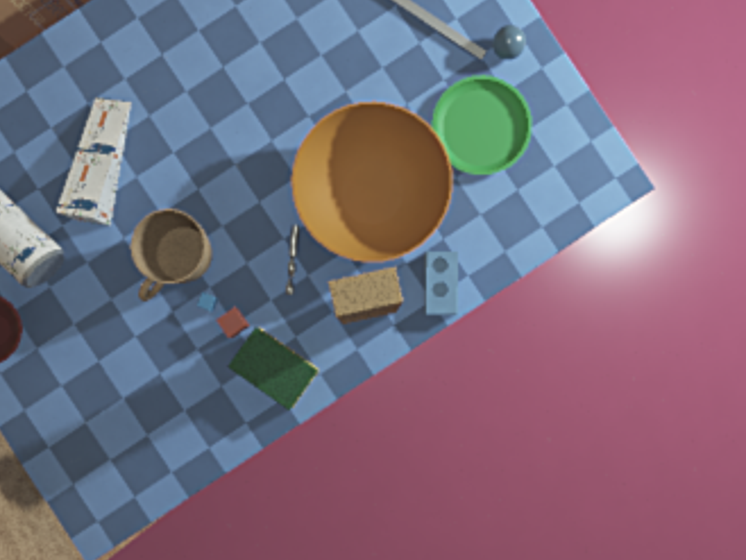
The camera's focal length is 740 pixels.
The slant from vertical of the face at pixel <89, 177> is 71 deg.
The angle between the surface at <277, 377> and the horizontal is 0 deg.
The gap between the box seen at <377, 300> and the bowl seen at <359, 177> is 2.4 cm.
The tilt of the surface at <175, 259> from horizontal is 1 deg.
